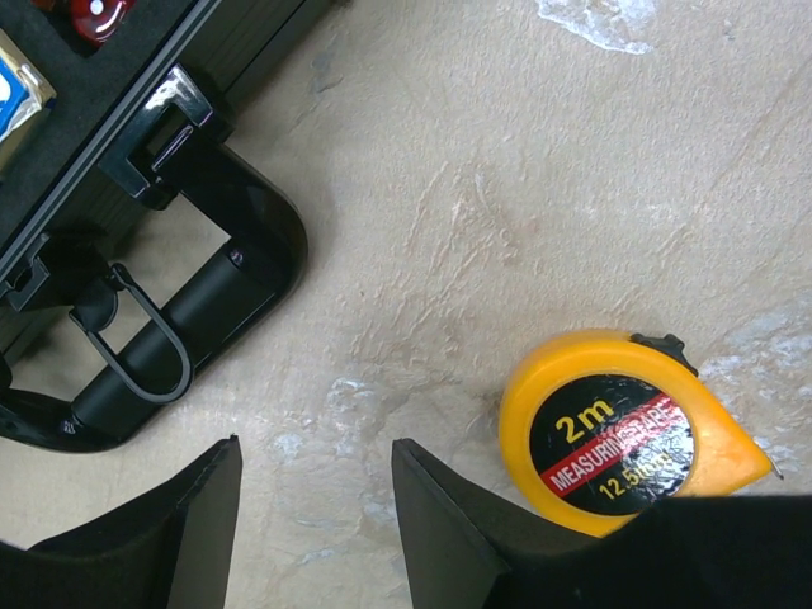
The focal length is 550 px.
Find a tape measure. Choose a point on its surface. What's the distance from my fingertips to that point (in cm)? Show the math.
Where the fingertips would meet: pixel (315, 447), depth ~ 14.6 cm
Tape measure: pixel (622, 438), depth ~ 14.5 cm
Ahead = object depth - fingertip depth = 14.5 - 14.6 = -0.1 cm
Right of the fingertips ~ 8.1 cm
Down from the fingertips ~ -0.2 cm
Total distance = sqrt(ahead**2 + right**2 + down**2) = sqrt((-0.1)**2 + 8.1**2 + (-0.2)**2) = 8.1 cm
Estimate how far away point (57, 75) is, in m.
0.146
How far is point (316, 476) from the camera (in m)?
0.200
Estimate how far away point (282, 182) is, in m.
0.187
